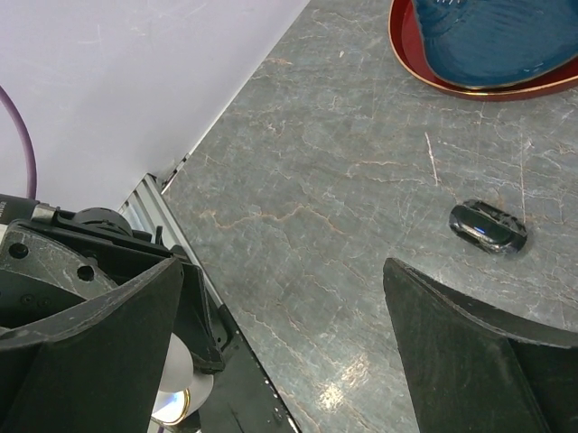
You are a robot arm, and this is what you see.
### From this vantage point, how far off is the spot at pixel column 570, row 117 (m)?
0.327 m.

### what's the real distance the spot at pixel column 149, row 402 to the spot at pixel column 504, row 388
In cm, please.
10.1 cm.

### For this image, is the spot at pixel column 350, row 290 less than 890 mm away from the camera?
Yes.

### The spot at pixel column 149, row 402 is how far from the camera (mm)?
113 mm.

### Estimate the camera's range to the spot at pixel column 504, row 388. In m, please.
0.068 m.

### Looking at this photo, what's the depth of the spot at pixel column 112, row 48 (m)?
0.553 m.

